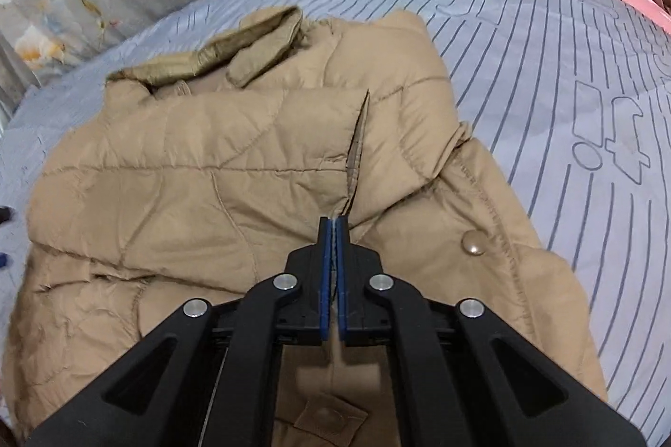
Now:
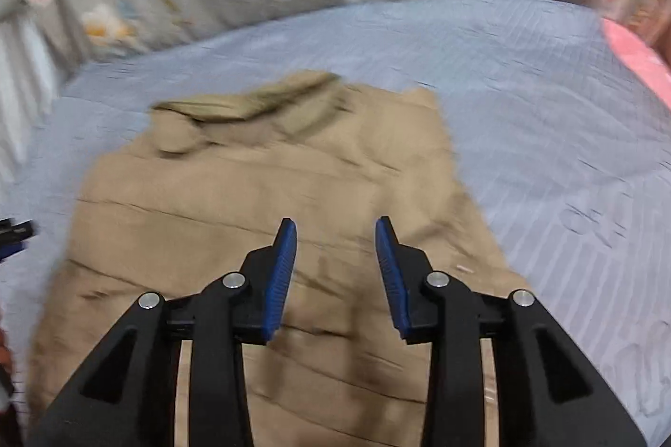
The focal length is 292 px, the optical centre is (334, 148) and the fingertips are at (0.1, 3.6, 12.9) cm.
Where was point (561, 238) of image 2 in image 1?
[583, 180]
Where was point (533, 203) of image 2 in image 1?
[534, 138]
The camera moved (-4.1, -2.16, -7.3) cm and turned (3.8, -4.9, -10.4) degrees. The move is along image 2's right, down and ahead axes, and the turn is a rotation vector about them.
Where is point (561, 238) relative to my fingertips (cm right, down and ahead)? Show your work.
In image 1: (583, 180)
Lens distortion: too large to triangulate
Depth ≈ 19.2 cm
Right of the camera ≈ 20.3 cm
Down from the camera ≈ 8.0 cm
Offset = (right, down, depth) − fingertips = (20.3, 8.0, 19.2) − (0.1, 3.6, 12.9) = (20.2, 4.4, 6.3) cm
Would closing now pinch that exact spot? no
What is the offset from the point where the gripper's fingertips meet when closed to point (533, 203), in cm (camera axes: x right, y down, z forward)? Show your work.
In image 1: (534, 138)
Lens distortion: too large to triangulate
Depth ≈ 22.6 cm
Right of the camera ≈ 18.9 cm
Down from the camera ≈ 5.2 cm
Offset = (right, down, depth) − fingertips = (18.9, 5.2, 22.6) − (0.1, 3.6, 12.9) = (18.8, 1.6, 9.7) cm
Would closing now pinch that exact spot? no
